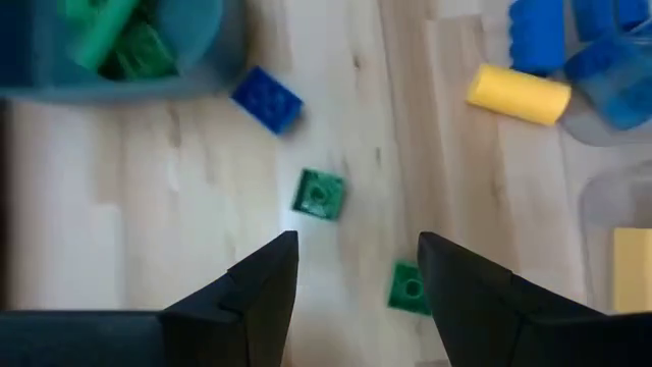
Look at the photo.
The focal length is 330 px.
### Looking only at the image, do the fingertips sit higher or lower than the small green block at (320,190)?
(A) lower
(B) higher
A

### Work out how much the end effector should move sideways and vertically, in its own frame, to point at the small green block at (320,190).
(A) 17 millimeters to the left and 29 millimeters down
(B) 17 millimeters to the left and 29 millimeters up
A

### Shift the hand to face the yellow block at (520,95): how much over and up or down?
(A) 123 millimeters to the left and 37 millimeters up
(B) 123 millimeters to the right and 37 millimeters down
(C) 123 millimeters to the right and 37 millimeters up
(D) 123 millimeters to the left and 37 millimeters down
C

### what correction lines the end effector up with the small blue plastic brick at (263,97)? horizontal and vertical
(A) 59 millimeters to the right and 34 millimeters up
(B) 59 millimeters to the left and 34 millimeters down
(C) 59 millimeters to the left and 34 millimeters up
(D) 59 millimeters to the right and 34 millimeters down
C

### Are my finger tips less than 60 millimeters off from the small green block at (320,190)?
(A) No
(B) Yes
A

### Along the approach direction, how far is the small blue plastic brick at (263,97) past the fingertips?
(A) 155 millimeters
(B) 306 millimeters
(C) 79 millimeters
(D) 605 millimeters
A

